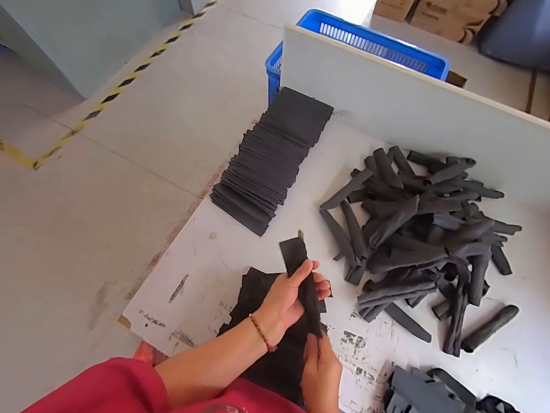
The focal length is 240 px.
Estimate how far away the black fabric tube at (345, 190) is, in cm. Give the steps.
Opposite edges: (325, 209), (371, 170)
Actual size: about 18.4 cm
Size in pixels = sqrt((371 - 325)^2 + (209 - 170)^2) = 60 px
Distance = focal length * actual size / size in pixels = 240 * 18.4 / 60 = 73.6 cm
